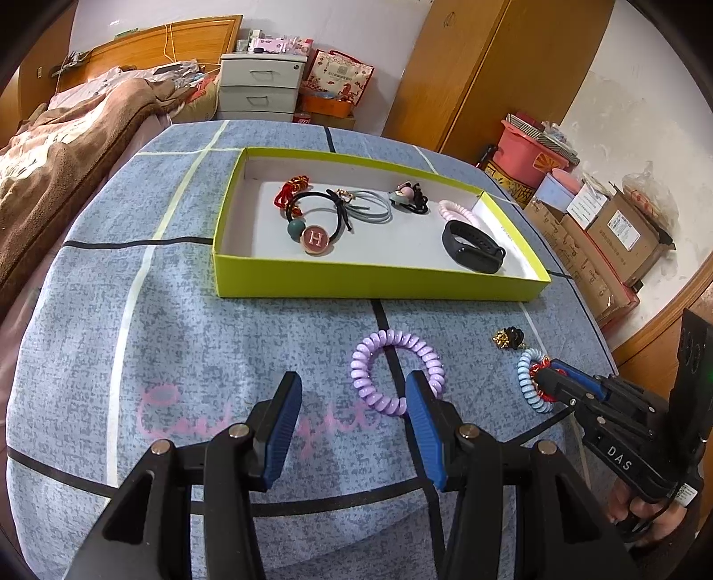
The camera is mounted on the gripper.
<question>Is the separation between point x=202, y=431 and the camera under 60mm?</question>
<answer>No</answer>
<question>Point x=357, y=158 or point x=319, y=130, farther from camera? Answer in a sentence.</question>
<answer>Of point x=357, y=158 and point x=319, y=130, the one sitting further away is point x=319, y=130.</answer>
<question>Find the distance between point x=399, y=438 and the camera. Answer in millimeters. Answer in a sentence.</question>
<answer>The camera depth at point x=399, y=438 is 126mm.</answer>
